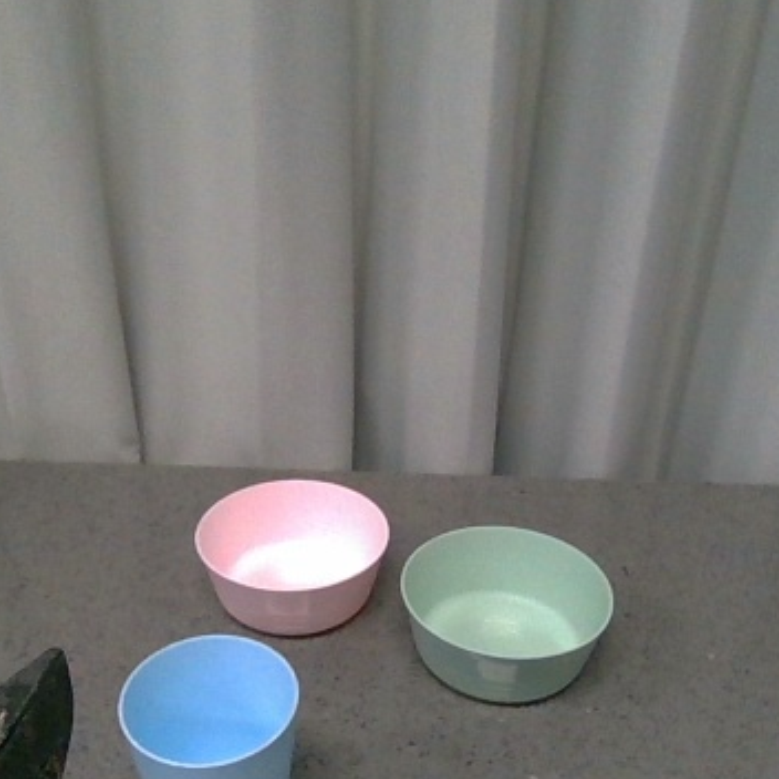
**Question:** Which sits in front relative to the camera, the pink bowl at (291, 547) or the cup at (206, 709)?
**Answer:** the cup

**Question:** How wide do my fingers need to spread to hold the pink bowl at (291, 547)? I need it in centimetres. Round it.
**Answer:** About 11 centimetres, judging by the image.

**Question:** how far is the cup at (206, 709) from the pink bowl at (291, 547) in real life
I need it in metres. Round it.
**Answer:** Roughly 0.20 metres.

